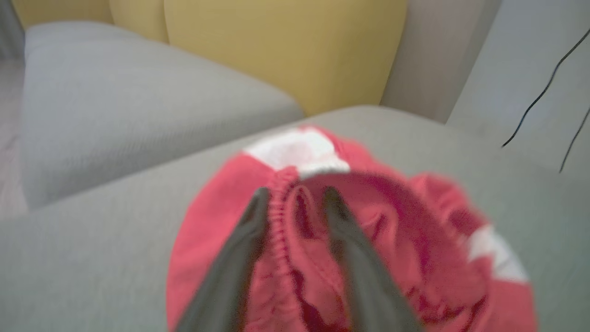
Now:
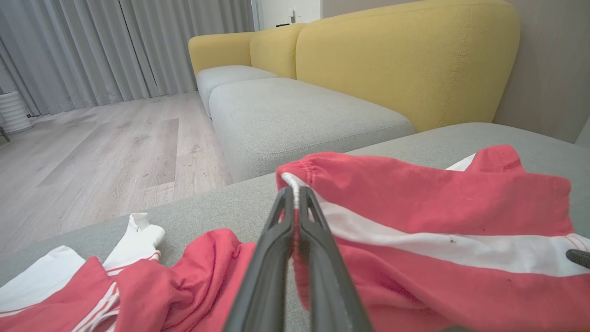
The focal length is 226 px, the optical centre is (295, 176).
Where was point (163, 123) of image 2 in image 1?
out of view
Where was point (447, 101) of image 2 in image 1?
[335, 80]
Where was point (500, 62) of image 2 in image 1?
[386, 39]
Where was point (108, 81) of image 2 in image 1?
out of view
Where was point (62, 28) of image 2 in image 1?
out of view
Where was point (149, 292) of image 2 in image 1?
out of view
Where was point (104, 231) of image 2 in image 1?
out of view
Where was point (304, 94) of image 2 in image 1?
[163, 63]
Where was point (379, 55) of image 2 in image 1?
[259, 17]
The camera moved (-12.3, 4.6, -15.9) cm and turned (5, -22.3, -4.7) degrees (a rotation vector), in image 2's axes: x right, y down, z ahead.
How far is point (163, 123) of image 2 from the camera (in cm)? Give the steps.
Same point in image 1: out of view, so can't triangulate
Estimated depth ~ 197.6 cm
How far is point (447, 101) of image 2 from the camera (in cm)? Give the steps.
Same point in image 1: (335, 80)
Lens distortion: small
Without the rotation = (335, 80) rotated by (-5, 22.3, 4.7) degrees = (443, 97)
Disparity in x = 443 - 447 = -4 px, too small to triangulate
Estimated depth ~ 68.9 cm
